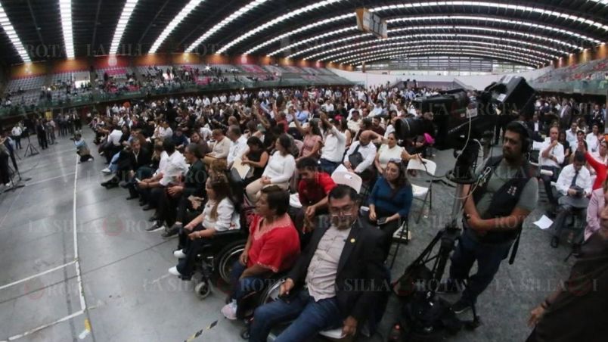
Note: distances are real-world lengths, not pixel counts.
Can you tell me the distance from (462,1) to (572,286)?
69.1 ft

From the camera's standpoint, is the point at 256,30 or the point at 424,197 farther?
the point at 256,30

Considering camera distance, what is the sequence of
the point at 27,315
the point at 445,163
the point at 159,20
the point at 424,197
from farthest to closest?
the point at 159,20 → the point at 445,163 → the point at 424,197 → the point at 27,315

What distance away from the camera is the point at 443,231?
2342 mm

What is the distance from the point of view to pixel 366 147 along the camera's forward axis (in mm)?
4805

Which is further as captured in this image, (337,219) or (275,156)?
(275,156)

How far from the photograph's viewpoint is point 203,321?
2.74 m

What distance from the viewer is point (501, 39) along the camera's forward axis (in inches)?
1081

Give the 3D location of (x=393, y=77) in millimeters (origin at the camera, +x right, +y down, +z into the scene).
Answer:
(12031, -12538, 42375)

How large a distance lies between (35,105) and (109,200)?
16.9 meters

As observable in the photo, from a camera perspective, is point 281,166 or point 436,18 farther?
point 436,18

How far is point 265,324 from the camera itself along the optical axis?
7.17 feet

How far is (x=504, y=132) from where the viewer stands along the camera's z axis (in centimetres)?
213

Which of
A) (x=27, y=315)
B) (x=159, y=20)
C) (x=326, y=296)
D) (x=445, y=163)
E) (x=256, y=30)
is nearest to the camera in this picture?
(x=326, y=296)

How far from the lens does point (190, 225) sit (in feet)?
11.0

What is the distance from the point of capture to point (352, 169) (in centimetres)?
473

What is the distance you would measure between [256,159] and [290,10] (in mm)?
18056

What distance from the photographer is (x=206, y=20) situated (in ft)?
65.9

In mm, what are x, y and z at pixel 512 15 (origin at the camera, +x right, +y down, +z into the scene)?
(12758, -9516, 19328)

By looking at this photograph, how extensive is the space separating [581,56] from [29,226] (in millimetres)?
36406

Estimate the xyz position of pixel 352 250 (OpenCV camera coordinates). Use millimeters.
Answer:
(327, 544, 2150)

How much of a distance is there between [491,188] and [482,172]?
0.12 metres

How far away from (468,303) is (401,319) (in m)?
0.62
